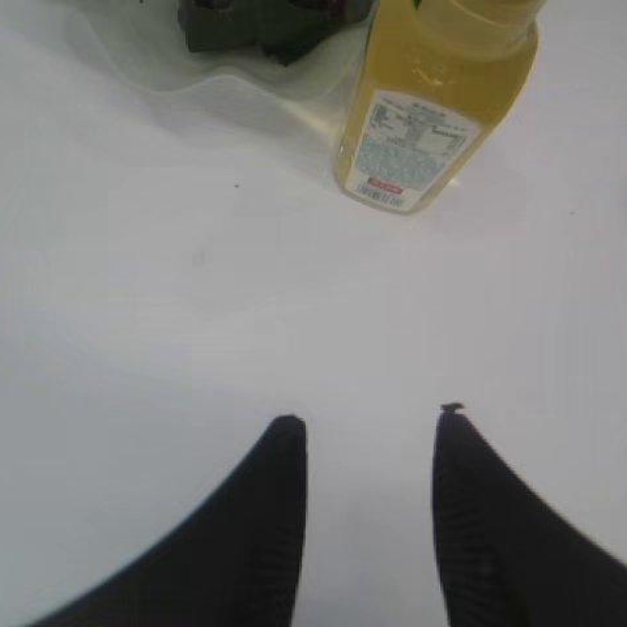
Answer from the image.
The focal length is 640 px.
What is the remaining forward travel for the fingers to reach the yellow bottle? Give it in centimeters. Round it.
Approximately 13 centimeters.
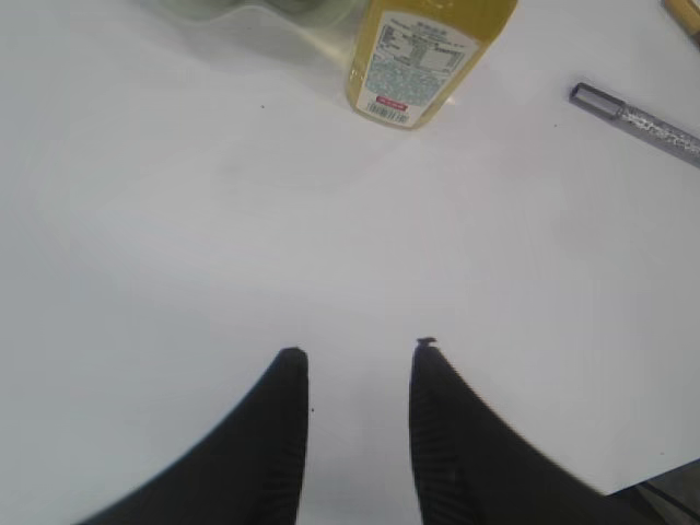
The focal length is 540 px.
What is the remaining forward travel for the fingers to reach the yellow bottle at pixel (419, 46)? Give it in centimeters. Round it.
Approximately 15 centimeters.
